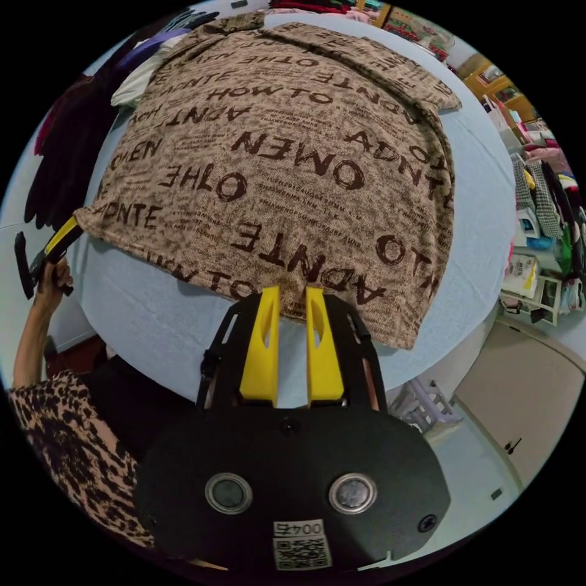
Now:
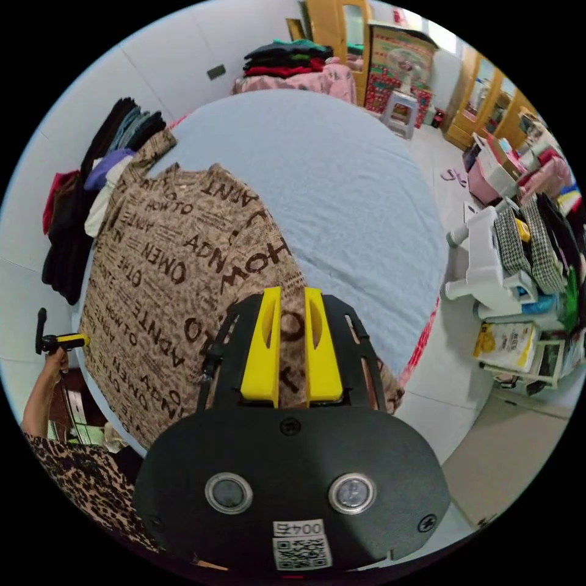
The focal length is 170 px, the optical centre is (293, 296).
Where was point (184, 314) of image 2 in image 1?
[372, 231]
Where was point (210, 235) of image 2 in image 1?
[383, 138]
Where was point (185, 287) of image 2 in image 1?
[366, 195]
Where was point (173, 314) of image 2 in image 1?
[348, 231]
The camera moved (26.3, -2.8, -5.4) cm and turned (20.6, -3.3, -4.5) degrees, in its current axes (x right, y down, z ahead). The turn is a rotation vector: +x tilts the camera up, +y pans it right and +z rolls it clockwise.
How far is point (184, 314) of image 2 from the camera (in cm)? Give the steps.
Same point in image 1: (372, 231)
Lens distortion: too large to triangulate
Depth by eye ≈ 22.7 cm
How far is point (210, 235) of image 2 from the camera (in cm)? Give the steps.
Same point in image 1: (383, 138)
Lens distortion: too large to triangulate
Depth by eye ≈ 24.1 cm
